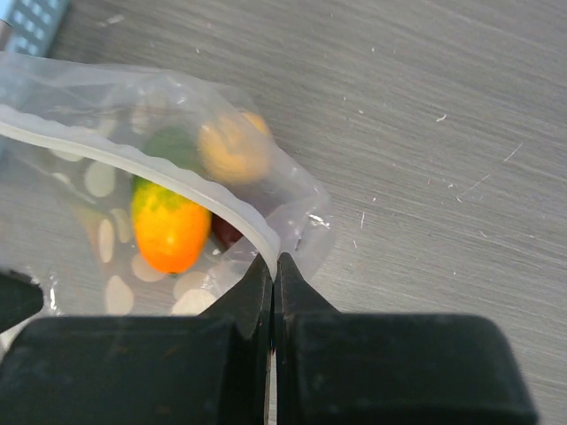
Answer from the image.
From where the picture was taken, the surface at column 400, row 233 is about thirty-seven centimetres away.
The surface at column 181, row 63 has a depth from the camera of thirty-four centimetres.
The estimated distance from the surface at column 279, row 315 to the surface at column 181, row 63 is thirty-two centimetres.
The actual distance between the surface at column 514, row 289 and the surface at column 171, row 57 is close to forty-five centimetres.
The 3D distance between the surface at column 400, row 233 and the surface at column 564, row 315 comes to twenty-three centimetres.
